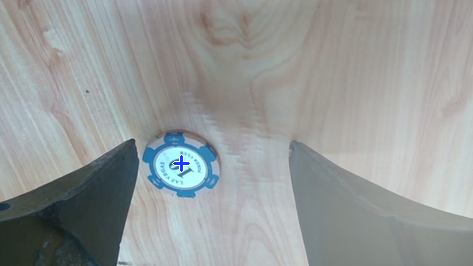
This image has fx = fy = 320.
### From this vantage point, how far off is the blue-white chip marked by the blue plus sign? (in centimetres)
Approx. 15.9 cm.

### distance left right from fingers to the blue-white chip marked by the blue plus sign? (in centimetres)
Left 1.6 cm.

